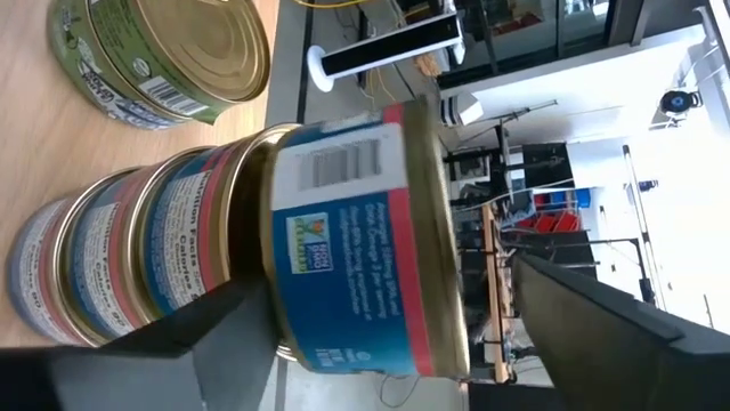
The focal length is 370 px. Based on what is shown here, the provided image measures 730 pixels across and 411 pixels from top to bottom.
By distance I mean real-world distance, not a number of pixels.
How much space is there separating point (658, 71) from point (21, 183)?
5.97m

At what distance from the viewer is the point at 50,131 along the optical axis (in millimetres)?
171

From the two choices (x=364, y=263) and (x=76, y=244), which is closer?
(x=364, y=263)

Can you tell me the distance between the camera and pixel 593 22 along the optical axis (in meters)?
4.45

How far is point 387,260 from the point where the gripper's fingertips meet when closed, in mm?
32

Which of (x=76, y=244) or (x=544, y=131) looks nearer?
(x=76, y=244)

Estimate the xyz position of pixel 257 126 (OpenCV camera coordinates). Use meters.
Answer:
(-0.096, -0.066, 0.306)

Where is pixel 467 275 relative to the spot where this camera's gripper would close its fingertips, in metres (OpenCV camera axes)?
(0.733, 0.533, 2.791)

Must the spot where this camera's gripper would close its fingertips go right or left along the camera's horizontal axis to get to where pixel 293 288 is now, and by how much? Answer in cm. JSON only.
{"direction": "left", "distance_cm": 2.9}

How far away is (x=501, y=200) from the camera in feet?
10.60

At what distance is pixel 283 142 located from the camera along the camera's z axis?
0.10m

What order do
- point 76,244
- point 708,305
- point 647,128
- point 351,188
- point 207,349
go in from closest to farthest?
1. point 207,349
2. point 351,188
3. point 76,244
4. point 708,305
5. point 647,128

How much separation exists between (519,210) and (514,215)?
0.12 m

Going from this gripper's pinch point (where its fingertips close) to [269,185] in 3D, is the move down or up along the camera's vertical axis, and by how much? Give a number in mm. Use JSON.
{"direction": "up", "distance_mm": 23}

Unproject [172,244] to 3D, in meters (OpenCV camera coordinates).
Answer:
(-0.061, 0.012, 0.112)

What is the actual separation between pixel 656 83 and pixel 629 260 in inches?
99.41

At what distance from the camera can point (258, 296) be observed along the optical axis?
0.08 metres

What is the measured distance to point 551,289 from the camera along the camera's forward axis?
8.5cm

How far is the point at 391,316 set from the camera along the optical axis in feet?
0.27

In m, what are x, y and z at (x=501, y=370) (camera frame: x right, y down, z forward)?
(0.925, 1.183, 2.635)

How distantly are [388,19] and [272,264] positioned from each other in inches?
150.85

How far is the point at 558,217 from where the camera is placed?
5421mm

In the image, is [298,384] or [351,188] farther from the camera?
[298,384]

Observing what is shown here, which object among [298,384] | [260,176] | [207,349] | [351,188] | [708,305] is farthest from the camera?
[708,305]

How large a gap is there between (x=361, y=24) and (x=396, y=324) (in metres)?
3.45

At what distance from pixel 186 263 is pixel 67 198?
91 mm

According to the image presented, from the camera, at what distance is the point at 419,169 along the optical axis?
0.262 ft
